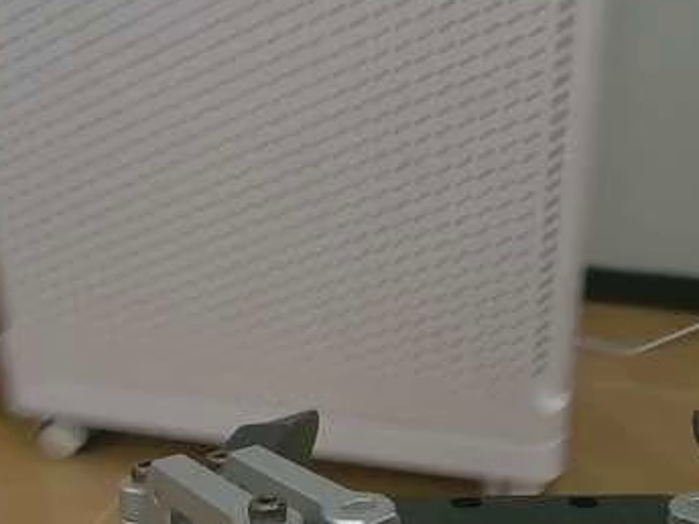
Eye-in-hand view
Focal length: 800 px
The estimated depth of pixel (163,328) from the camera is 77.5 cm.
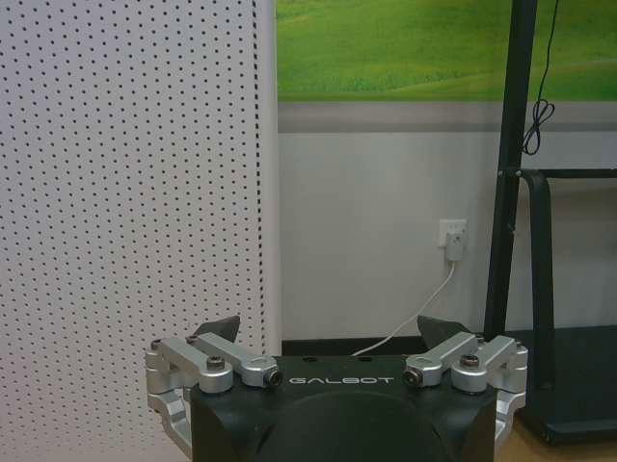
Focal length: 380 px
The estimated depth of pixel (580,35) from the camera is 105.5 cm.
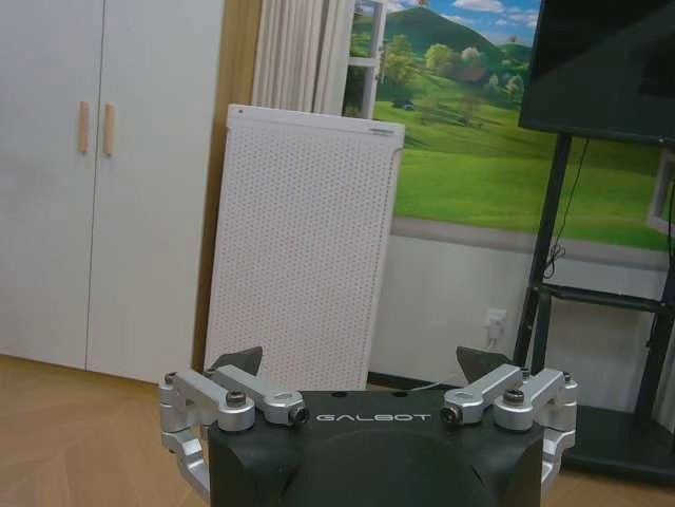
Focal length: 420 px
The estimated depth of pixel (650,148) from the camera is 162.0 cm.
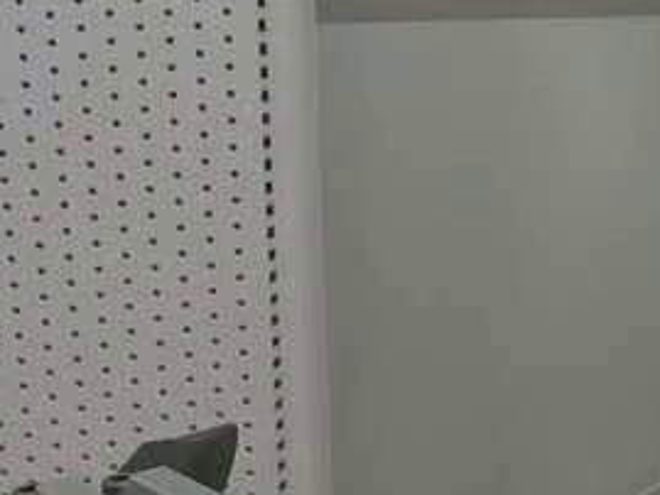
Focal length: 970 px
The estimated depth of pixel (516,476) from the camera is 118.5 cm.
